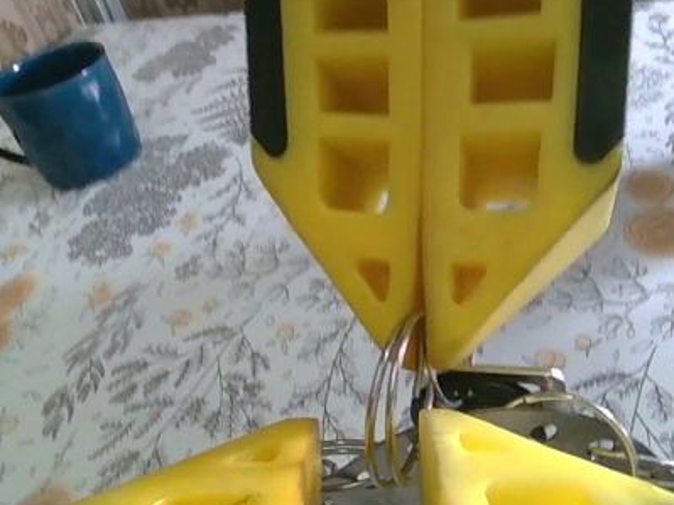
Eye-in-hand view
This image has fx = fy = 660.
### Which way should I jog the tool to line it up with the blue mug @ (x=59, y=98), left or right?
Left

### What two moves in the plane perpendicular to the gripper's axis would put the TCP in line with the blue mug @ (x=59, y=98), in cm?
Left 21 cm / down 6 cm

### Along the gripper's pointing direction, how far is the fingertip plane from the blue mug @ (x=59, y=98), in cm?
Roughly 37 cm

